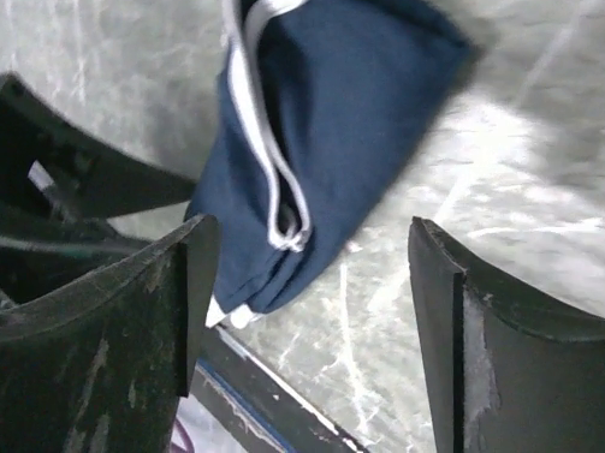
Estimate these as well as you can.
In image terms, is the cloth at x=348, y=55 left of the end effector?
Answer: no
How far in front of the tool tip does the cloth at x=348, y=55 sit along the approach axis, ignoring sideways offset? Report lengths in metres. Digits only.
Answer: 0.062
